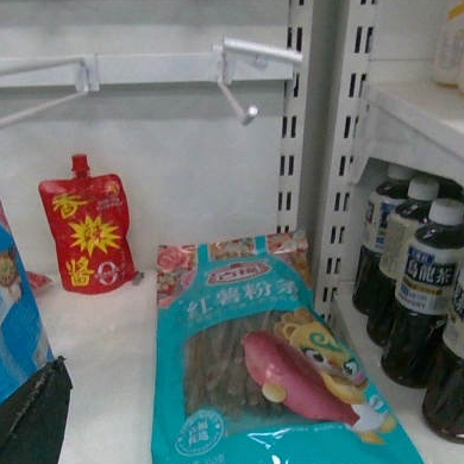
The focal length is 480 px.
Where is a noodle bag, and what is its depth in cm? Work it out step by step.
Position in the image: (85, 207)
Edges: (73, 157), (106, 292)
Size in the image = sqrt((106 - 73)^2 + (292 - 157)^2) = 139 px
Real size ≈ 17.6 cm
Distance from the camera = focal length * real size / size in the image = 480 * 17.6 / 139 = 60.8 cm
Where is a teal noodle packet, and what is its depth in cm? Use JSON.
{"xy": [270, 411], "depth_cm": 38.3}
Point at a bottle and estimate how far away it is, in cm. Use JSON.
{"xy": [439, 246], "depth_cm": 46.1}
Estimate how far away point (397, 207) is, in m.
0.54
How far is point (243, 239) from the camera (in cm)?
65.5
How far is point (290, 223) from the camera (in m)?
0.67
